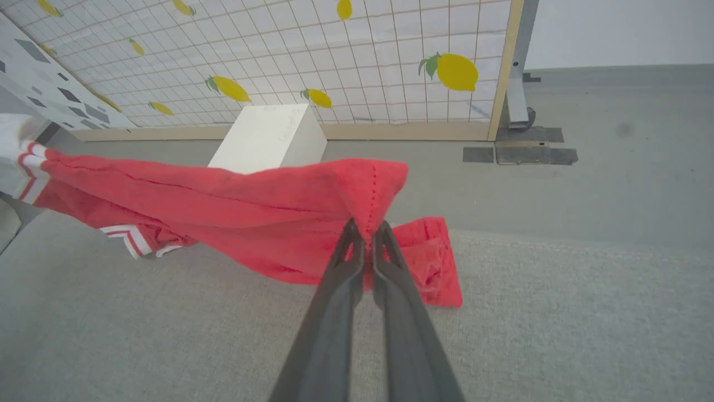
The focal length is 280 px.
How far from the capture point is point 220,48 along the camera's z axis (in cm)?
65.6

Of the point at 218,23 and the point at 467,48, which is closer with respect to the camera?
the point at 467,48

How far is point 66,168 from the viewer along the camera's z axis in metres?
0.18

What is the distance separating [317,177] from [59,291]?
397mm

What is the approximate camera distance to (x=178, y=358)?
22.5 cm

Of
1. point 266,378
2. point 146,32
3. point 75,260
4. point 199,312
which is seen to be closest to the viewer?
point 266,378

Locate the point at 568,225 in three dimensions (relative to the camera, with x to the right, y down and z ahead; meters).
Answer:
(0.412, 0.050, 0.532)

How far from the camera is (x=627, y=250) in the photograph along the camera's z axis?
0.676 ft

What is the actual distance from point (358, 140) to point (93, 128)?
1.22 meters

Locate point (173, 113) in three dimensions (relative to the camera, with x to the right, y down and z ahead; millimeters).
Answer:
(-629, -296, 930)

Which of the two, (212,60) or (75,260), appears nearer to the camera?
(75,260)

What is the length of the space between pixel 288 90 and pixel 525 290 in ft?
2.30

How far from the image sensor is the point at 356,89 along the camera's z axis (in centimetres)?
66.7

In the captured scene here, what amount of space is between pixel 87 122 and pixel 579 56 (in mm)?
1769

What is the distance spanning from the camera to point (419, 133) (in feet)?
2.41

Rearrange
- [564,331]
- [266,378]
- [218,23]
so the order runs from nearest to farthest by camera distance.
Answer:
[564,331] < [266,378] < [218,23]

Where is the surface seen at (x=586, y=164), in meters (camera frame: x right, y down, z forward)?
(0.500, -0.078, 0.593)

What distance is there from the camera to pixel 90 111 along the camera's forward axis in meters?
1.03

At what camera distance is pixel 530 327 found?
18.4 centimetres

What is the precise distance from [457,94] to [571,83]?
0.36 metres

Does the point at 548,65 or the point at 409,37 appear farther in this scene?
the point at 548,65

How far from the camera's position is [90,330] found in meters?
0.26

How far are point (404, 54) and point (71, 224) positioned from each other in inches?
25.04
